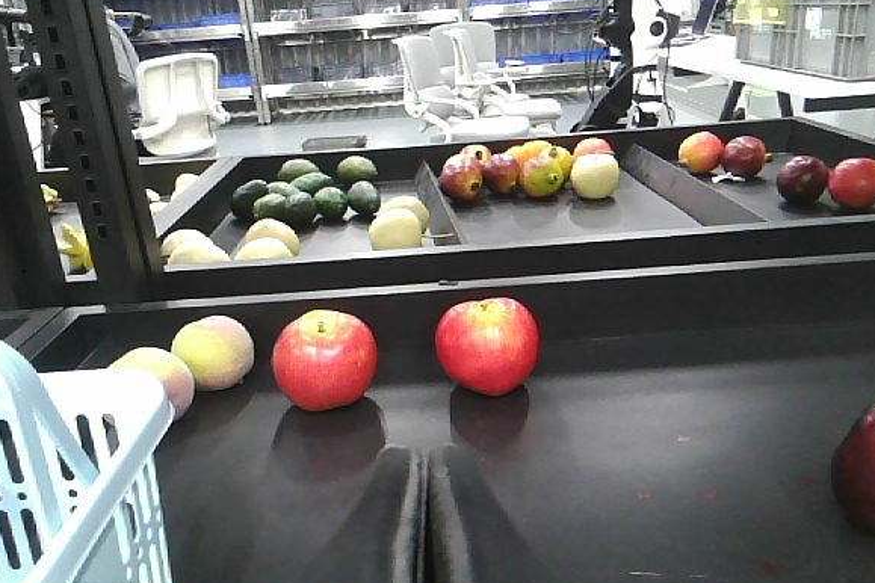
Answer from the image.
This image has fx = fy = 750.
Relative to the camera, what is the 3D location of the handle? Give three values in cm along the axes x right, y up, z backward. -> -16.1, -3.6, -30.8
